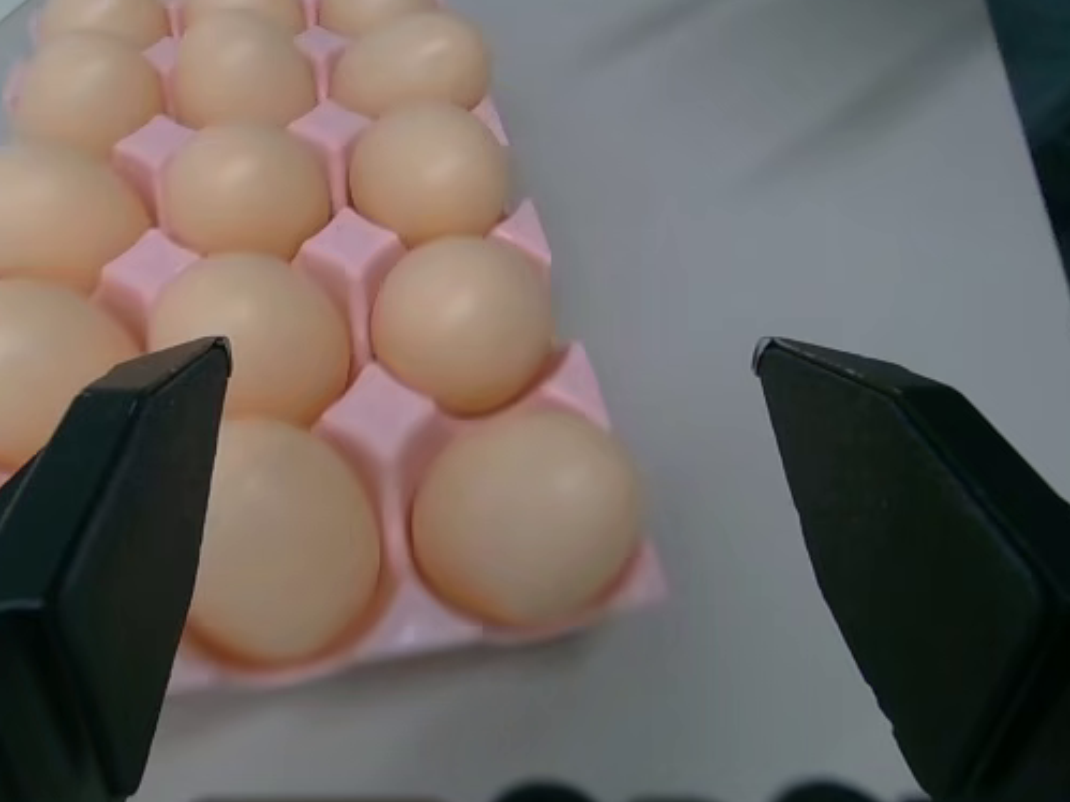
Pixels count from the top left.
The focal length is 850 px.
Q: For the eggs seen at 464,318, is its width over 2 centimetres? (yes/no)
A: yes
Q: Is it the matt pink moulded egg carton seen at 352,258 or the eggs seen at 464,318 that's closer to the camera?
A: the eggs
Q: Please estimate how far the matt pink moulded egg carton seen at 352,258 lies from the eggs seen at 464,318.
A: 0.038 metres
